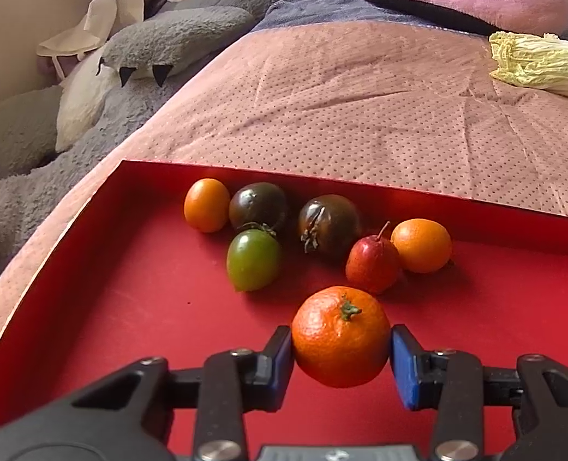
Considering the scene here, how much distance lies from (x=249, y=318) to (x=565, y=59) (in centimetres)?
45.9

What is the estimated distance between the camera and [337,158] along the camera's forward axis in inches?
12.19

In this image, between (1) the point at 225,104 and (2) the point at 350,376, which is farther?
(1) the point at 225,104

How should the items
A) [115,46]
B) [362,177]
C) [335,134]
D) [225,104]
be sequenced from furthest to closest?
[115,46] > [225,104] > [335,134] > [362,177]

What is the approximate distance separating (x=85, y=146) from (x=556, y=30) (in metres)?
0.83

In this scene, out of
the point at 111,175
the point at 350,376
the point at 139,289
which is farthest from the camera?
the point at 111,175

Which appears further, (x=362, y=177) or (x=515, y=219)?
(x=362, y=177)

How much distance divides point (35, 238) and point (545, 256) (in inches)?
14.98

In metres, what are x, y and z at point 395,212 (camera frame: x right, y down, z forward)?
(0.071, -0.012, 0.251)

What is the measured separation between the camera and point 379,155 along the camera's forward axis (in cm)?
31.5

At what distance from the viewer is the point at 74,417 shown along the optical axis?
0.07 metres

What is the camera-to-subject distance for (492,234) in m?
0.24

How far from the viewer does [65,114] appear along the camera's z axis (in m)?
0.80

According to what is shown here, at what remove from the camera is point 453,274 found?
23.1 centimetres

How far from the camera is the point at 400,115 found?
1.158 feet

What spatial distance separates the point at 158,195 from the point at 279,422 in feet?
0.59

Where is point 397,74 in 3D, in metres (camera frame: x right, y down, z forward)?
(0.119, -0.170, 0.405)

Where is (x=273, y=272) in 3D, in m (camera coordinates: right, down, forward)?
(-0.006, 0.023, 0.219)

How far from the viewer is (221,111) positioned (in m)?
0.35

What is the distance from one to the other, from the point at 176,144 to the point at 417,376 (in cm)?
29.0

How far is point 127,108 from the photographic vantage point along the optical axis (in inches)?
28.54

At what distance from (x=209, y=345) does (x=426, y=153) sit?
0.750 ft

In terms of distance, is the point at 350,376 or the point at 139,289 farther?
the point at 139,289
